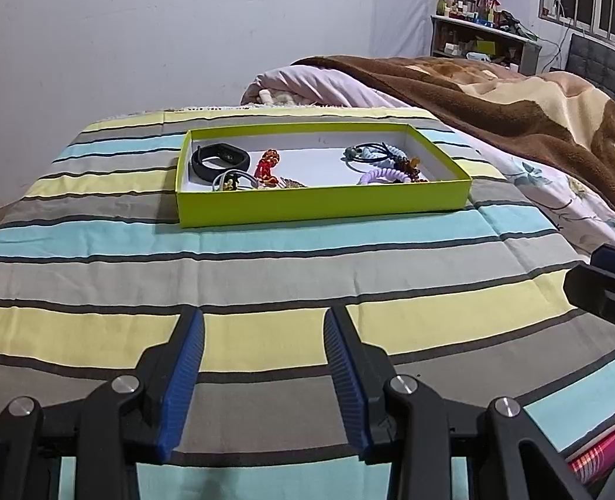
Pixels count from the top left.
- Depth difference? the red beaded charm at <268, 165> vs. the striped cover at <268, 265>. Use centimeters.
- Roughly 10.3 centimetres.
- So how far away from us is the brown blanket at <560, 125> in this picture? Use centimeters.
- Roughly 67.0 centimetres.
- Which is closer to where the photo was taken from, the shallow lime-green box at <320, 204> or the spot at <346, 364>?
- The spot at <346, 364>.
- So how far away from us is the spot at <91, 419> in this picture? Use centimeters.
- Roughly 6.0 centimetres.
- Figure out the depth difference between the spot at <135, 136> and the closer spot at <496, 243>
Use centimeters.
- Roughly 13.5 centimetres.
